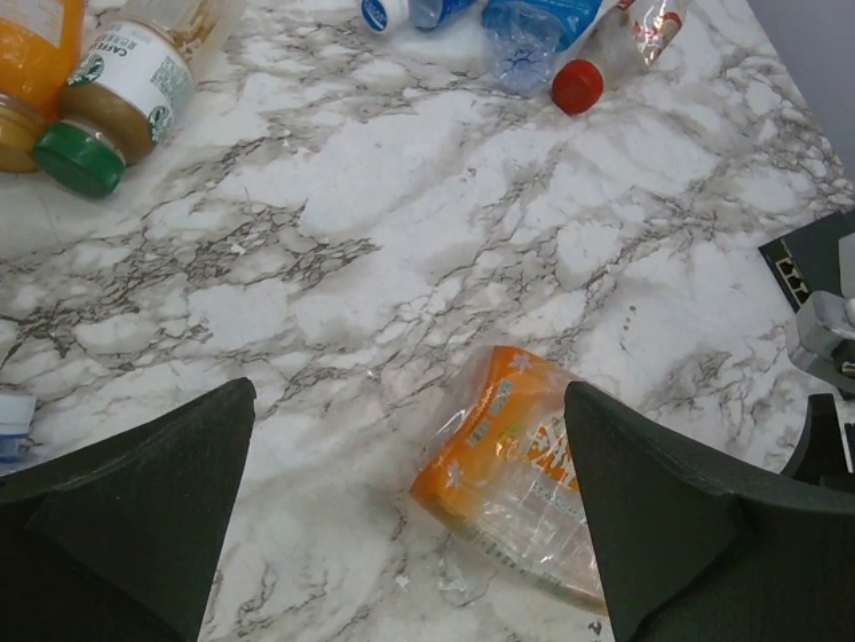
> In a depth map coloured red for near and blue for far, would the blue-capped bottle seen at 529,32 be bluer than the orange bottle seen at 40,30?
Yes.
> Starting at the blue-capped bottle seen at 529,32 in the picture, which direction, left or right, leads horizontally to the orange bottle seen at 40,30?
Left.
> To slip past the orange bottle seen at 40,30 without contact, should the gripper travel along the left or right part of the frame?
Right.
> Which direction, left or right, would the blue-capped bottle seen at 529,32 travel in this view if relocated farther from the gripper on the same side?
Right.
